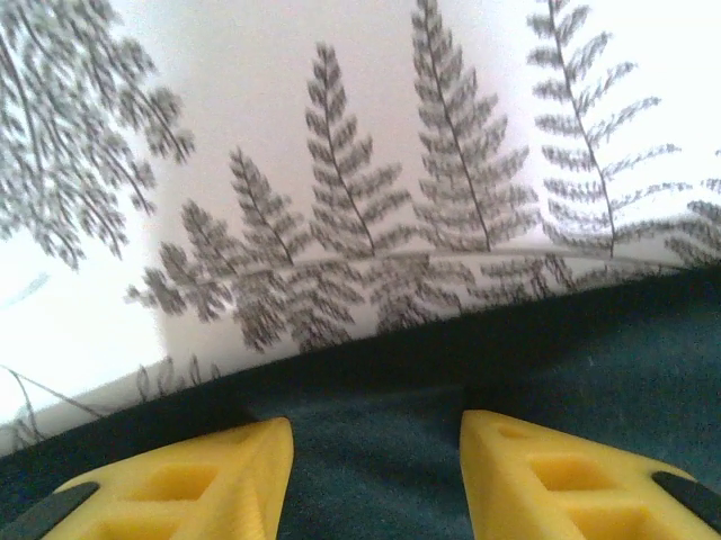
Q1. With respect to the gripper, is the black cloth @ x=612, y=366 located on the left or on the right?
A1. right

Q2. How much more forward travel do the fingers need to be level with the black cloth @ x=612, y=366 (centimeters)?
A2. 0.5 cm in the pointing direction.

